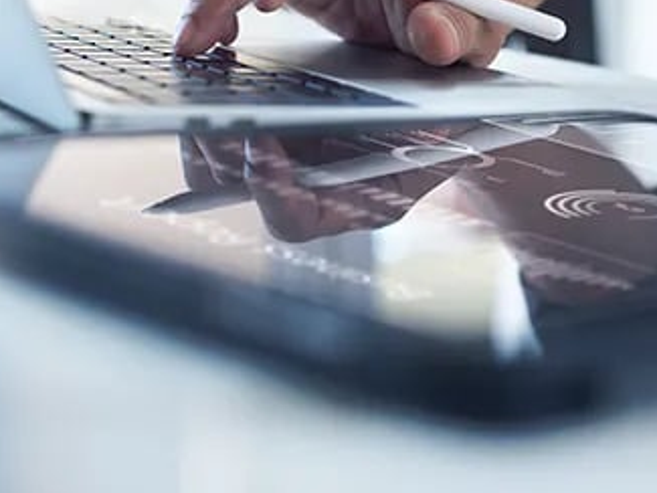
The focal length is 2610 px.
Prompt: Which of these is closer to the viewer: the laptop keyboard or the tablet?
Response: tablet

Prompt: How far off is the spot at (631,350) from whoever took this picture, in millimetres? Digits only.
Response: 629

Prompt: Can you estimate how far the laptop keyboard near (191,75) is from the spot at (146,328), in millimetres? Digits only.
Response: 325

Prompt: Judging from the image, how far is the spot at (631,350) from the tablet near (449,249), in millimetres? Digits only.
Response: 91

